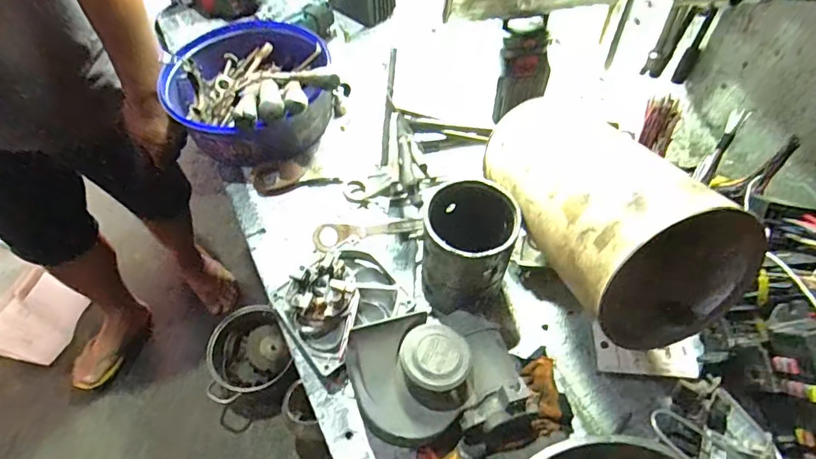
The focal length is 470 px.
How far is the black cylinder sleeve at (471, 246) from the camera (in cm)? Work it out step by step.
Endpoints: (465, 179), (465, 309)
True size ≈ 13.1 cm
Size in pixels = 309 - 179 = 130 px
Depth = focal length × true size / size in pixels = 470 × 13.1 / 130 = 47.4 cm
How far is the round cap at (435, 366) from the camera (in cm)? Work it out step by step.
Endpoints: (436, 322), (436, 411)
True size ≈ 7.7 cm
Size in pixels = 411 - 322 = 89 px
Depth = focal length × true size / size in pixels = 470 × 7.7 / 89 = 40.7 cm
